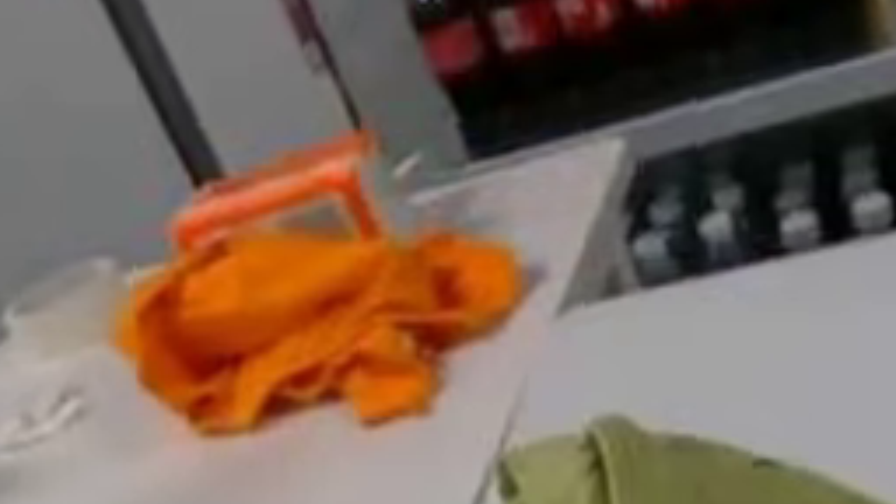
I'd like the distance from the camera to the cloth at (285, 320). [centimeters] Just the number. 71.0
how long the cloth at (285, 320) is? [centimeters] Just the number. 23.6
